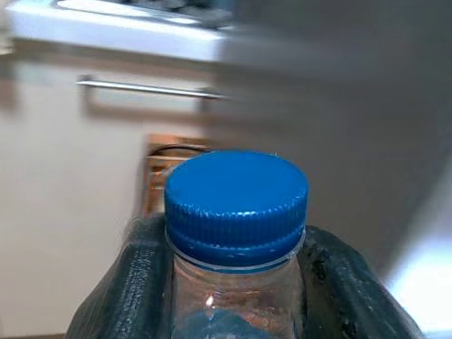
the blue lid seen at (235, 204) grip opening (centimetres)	2.8
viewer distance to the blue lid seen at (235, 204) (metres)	0.069
